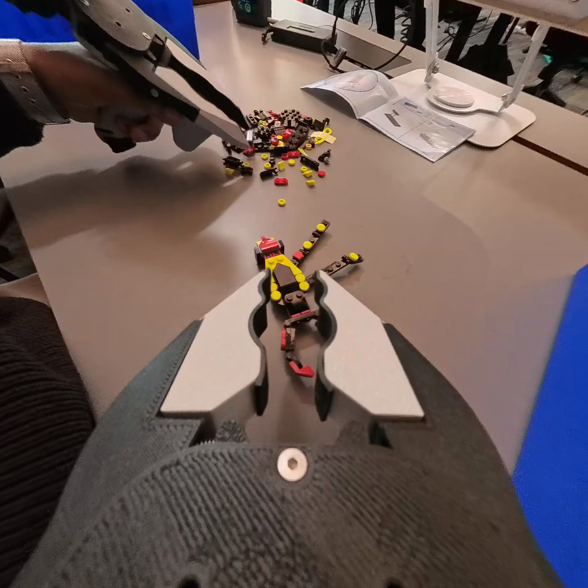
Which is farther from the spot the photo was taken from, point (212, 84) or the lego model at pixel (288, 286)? Point (212, 84), I'd say.
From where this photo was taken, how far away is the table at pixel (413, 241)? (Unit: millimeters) I'd say 254 mm.
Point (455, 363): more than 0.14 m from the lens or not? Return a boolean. True
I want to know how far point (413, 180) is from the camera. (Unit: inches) The camera is 12.0 in from point (413, 180).
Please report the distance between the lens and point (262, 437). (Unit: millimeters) Roughly 161 mm from the viewpoint.
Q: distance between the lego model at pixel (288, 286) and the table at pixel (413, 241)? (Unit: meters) Estimated: 0.149 m.
